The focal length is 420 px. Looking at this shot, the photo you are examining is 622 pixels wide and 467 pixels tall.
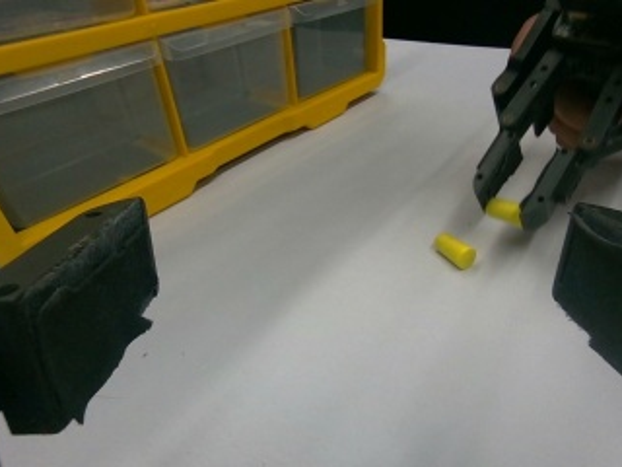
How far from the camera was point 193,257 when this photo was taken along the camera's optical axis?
0.258m

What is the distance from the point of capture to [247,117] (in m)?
0.348

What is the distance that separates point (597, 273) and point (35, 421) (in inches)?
3.77

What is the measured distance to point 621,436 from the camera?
0.152 metres

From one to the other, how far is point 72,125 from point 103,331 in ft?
0.705

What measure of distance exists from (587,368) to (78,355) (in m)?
0.193

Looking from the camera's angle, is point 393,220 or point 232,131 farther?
point 232,131

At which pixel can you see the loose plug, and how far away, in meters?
(455, 251), 0.227 meters

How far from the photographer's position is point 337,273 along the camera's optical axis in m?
0.237

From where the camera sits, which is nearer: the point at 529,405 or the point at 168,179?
the point at 529,405

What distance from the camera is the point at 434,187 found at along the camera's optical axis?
0.302m

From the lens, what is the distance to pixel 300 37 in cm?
36.1

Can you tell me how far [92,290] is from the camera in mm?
73

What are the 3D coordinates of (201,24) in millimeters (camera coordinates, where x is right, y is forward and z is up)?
(-73, 284, 140)

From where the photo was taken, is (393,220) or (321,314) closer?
(321,314)

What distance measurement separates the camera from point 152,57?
10.46 inches

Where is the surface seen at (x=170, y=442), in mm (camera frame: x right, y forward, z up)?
(-55, 165, -81)

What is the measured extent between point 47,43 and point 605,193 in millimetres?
348

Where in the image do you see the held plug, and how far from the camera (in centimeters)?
(500, 213), 22.7 centimeters
